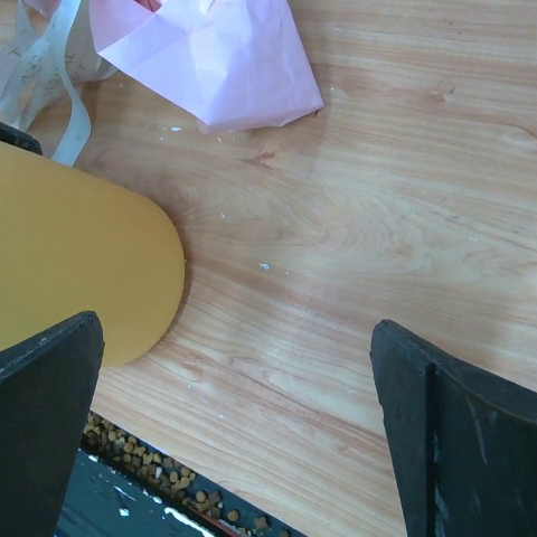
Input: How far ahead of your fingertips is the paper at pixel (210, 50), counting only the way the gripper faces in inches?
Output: 6.7
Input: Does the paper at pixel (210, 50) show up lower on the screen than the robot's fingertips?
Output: no
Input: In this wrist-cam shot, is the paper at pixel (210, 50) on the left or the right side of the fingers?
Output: left
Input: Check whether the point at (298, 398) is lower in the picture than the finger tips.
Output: yes
